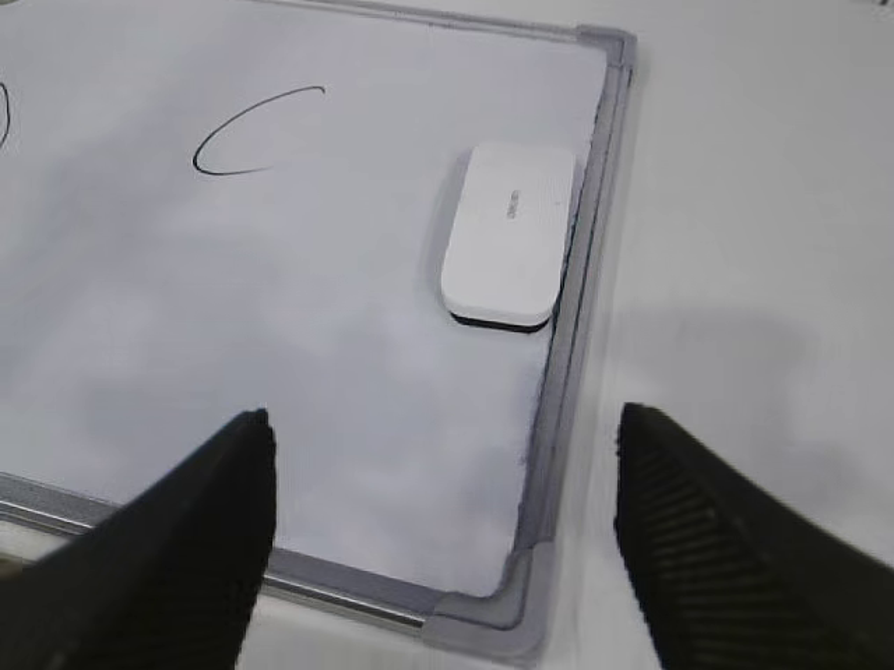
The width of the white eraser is 6.2 centimetres.
